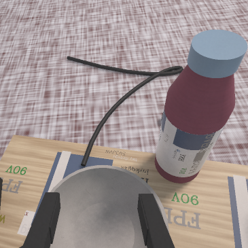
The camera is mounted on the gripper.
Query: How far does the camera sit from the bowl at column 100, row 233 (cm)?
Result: 21.1 centimetres.
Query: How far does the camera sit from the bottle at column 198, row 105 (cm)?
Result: 15.9 centimetres.
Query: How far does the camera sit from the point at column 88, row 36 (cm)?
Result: 41.8 centimetres.
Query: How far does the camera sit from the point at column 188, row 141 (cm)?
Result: 18.5 centimetres.
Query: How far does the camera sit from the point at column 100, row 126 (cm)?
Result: 28.6 centimetres.
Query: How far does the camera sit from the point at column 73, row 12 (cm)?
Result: 47.5 centimetres.
